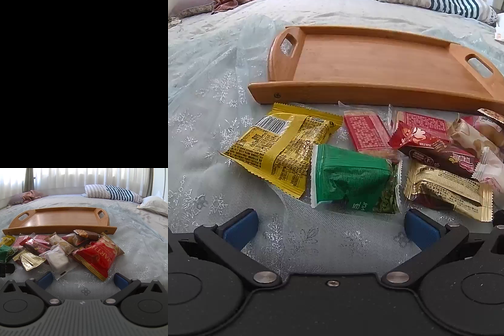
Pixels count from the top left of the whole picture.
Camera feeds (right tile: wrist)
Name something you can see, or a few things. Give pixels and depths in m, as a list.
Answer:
- pale blue snowflake cover (183,94): 0.239 m
- wooden tray (373,60): 0.312 m

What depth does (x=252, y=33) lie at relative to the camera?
0.365m

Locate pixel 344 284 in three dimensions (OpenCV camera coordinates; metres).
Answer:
(0.002, 0.034, 0.059)

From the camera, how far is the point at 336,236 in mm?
139

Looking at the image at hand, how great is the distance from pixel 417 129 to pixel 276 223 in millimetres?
139

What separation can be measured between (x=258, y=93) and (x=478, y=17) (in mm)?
1527

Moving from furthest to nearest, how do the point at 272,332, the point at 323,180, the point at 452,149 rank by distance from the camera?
the point at 452,149, the point at 323,180, the point at 272,332

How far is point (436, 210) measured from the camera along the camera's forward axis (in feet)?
0.510

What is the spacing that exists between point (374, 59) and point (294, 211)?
270mm

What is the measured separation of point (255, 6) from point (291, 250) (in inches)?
39.55

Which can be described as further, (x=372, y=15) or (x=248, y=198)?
(x=372, y=15)

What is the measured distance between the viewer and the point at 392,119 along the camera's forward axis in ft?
0.722

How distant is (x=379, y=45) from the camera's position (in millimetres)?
356

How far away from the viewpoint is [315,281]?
6.0 centimetres

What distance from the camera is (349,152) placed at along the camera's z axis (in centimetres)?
16.7

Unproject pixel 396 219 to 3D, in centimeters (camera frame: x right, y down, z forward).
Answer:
(4.1, 3.6, 15.0)

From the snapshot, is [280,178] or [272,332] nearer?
[272,332]

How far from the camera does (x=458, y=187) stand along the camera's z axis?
15.7 centimetres
